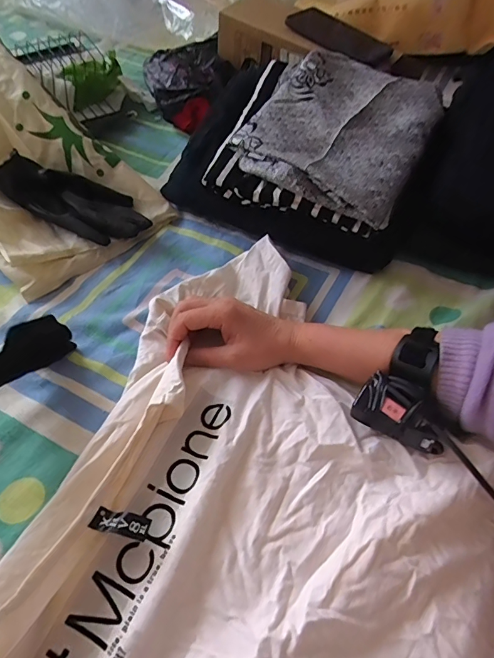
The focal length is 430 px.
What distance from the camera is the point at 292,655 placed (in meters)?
0.28

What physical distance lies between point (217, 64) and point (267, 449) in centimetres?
61.2

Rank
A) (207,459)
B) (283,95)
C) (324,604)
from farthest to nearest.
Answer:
(283,95), (207,459), (324,604)

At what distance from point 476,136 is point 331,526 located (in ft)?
1.77

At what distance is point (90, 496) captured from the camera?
1.070 ft

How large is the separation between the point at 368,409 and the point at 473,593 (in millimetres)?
151

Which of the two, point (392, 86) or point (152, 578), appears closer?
point (152, 578)

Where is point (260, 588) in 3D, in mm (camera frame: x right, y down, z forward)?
(10, 190, 313)

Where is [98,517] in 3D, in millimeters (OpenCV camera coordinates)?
(-111, 141, 320)

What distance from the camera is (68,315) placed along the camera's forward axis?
17.75 inches

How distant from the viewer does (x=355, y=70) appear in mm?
567

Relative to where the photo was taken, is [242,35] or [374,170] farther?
[242,35]

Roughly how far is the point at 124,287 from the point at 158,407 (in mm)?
177

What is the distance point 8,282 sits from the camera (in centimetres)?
47.9

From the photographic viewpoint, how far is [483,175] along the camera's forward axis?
61.0 centimetres

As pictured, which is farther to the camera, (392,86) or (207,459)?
(392,86)

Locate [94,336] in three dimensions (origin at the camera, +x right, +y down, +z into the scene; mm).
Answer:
(-157, 7, 439)

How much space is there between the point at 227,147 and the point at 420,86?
10.13 inches

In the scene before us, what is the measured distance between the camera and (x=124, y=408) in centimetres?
37.3

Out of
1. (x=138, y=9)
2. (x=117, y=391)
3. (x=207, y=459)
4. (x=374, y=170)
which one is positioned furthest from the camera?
(x=138, y=9)

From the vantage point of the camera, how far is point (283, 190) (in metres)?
0.47

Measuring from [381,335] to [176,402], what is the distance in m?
0.20

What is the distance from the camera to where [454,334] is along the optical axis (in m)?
0.37
